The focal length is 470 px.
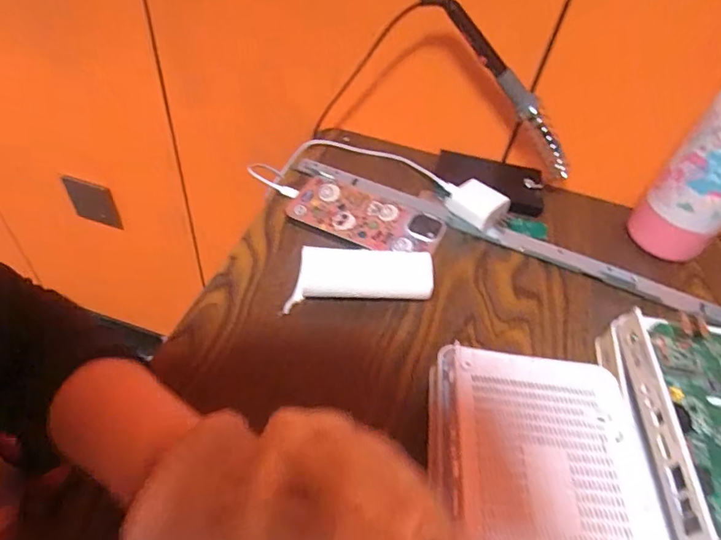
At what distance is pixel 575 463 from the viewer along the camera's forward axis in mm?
290

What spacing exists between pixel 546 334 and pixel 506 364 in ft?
0.243

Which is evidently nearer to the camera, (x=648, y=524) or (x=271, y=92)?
(x=648, y=524)

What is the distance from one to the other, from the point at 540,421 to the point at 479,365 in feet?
0.171

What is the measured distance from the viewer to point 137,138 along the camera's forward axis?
0.795 meters

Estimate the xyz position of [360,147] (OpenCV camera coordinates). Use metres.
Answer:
(0.000, -0.138, 0.534)

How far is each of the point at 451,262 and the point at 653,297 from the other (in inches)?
7.06

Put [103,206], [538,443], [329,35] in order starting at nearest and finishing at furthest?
[538,443], [329,35], [103,206]

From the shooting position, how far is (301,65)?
0.550 m

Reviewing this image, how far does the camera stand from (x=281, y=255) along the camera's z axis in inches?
16.37

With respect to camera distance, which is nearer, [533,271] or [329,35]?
[533,271]

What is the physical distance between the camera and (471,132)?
1.993 feet

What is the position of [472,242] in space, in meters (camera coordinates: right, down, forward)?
(0.108, -0.027, 0.455)

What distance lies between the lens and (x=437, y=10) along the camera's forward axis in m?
0.397

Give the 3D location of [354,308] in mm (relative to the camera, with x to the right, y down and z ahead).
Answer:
(-5, 31, 388)

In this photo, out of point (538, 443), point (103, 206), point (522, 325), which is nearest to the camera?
point (538, 443)

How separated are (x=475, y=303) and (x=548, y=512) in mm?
174

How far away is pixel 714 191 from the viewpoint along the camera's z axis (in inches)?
15.50

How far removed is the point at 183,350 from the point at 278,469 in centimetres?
19.5

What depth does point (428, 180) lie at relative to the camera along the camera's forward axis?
0.491 meters

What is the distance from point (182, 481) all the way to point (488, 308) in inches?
11.32

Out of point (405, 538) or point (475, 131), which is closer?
point (405, 538)

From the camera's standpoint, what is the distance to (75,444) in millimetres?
255
